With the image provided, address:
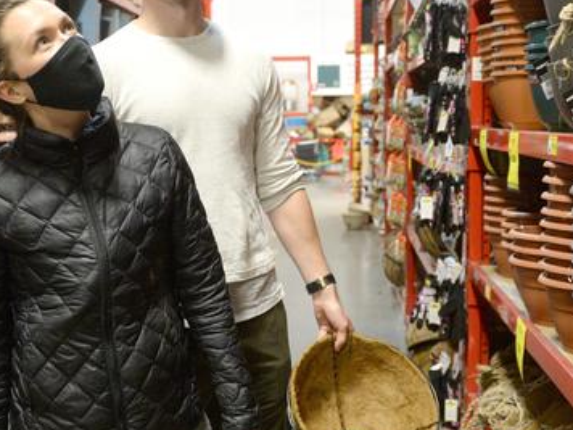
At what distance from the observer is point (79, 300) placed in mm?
1316

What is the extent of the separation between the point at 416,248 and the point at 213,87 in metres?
2.38

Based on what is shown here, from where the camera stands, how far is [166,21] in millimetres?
1694

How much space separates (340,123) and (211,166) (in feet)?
38.7

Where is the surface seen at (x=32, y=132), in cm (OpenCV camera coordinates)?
(-44, -14, 134)

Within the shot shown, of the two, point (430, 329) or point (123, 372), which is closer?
point (123, 372)

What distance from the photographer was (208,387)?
172 centimetres

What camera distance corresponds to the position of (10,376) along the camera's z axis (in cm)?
143

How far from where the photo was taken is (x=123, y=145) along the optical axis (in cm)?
141

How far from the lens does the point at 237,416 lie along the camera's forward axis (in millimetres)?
1487

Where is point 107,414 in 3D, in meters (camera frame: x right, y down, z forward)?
(-0.31, 0.34, 1.34)

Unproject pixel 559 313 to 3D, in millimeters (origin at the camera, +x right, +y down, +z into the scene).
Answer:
(525, 188, 1499)

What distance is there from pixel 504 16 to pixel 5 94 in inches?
49.9

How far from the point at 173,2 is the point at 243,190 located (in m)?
0.45

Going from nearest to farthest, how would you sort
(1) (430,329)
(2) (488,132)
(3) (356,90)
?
(2) (488,132) → (1) (430,329) → (3) (356,90)

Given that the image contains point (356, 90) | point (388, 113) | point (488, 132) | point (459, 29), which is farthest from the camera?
point (356, 90)

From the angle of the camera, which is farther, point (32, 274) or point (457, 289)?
point (457, 289)

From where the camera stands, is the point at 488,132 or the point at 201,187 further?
the point at 488,132

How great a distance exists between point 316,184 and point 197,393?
11.3 metres

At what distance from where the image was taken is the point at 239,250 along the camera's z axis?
1.71m

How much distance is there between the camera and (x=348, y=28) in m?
12.7

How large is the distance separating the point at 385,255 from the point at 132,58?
401 cm

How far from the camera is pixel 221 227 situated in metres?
1.71
